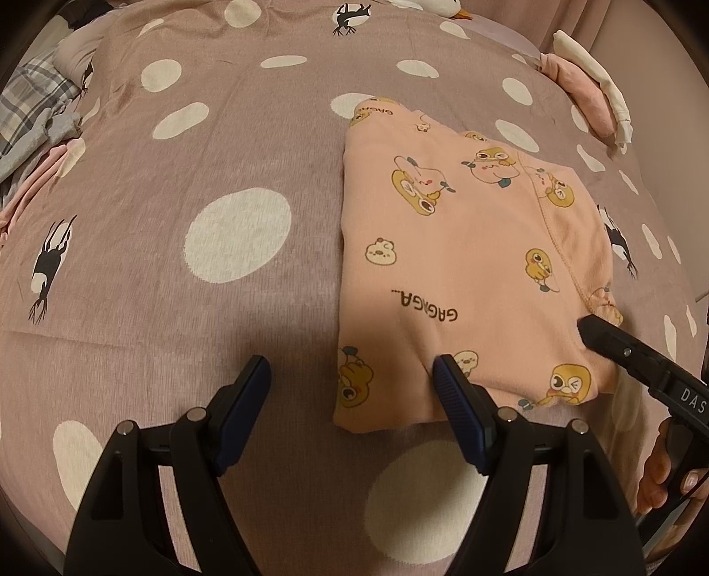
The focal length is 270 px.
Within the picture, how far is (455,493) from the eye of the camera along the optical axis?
0.322ft

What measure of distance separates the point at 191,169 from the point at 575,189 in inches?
11.81

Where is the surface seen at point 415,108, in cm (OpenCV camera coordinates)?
(6.6, -19.9, 24.6)

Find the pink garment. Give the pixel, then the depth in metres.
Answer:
(465, 275), 0.123 metres

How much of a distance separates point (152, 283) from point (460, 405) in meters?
0.167

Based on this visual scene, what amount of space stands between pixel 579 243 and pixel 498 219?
2.71 inches

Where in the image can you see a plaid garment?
(27, 107)

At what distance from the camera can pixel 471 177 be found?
167 mm

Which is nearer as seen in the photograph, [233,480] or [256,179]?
[233,480]

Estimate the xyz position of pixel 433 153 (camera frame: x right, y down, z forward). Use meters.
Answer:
(0.057, -0.100, 0.176)

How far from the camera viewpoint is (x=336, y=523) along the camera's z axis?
88 mm

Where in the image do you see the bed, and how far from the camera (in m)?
(186, 146), 0.181 m

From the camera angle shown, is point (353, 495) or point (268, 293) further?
point (268, 293)

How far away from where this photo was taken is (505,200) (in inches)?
6.22

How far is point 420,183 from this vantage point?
0.152 m

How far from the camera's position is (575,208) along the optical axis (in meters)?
0.144

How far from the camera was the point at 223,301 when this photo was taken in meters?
0.129

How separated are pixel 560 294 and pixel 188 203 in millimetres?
238

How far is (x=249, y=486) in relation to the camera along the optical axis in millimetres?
91
